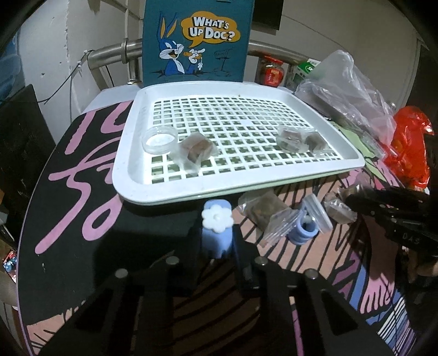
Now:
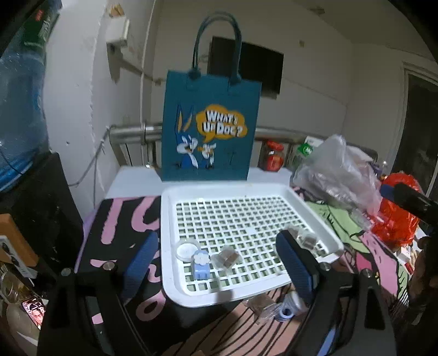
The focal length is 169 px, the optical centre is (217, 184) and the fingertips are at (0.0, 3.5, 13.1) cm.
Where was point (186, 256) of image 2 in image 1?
[157, 145]
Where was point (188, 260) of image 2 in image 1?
[159, 151]
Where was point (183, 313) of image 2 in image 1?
[142, 225]
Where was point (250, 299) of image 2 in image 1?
[248, 202]
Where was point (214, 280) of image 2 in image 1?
[193, 171]
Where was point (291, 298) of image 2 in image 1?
[312, 203]
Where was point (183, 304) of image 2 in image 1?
[135, 198]
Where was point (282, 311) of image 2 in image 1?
[300, 224]
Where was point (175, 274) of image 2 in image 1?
[134, 162]
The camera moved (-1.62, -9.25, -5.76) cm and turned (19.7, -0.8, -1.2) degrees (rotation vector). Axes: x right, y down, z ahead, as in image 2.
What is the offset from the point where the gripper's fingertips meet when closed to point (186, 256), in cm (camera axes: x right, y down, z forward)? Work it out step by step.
In image 1: (157, 145)
Lens distortion: too large to triangulate
Estimated depth ≈ 23.8 cm
Right of the camera ≈ -4.6 cm
Down from the camera ≈ 10.9 cm
Offset = (right, down, depth) - fingertips = (-4.6, 10.9, 23.8) - (0.0, 3.5, 13.1) = (-4.6, 7.4, 10.7) cm
Between the fingers? no
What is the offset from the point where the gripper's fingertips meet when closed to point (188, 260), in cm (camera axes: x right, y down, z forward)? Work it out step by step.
In image 1: (159, 151)
Lens distortion: too large to triangulate
Estimated depth ≈ 23.2 cm
Right of the camera ≈ -4.3 cm
Down from the camera ≈ 11.3 cm
Offset = (right, down, depth) - fingertips = (-4.3, 11.3, 23.2) - (0.0, 3.5, 13.1) = (-4.3, 7.8, 10.1) cm
Between the fingers? no
